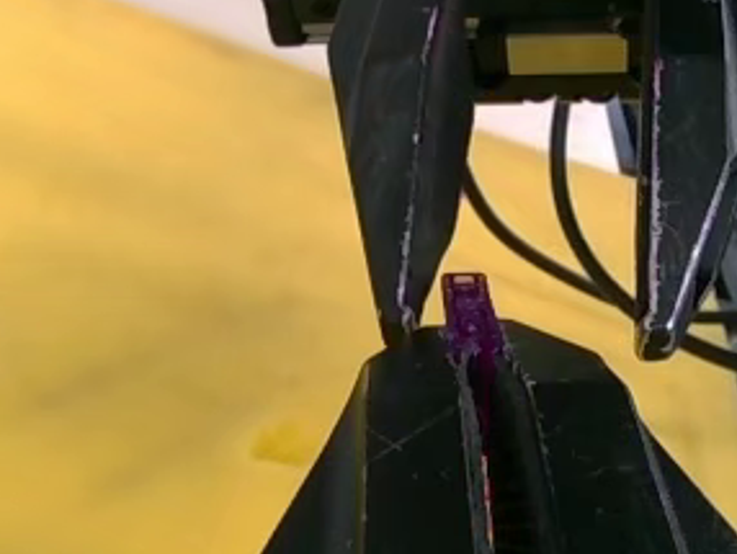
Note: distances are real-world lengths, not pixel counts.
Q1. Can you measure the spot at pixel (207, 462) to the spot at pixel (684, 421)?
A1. 0.172 metres

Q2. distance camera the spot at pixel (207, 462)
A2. 0.281 metres

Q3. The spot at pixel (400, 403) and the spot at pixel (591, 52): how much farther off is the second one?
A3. 0.074 metres

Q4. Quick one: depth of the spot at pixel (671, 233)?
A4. 0.100 metres

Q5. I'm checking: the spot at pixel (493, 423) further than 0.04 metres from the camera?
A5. Yes

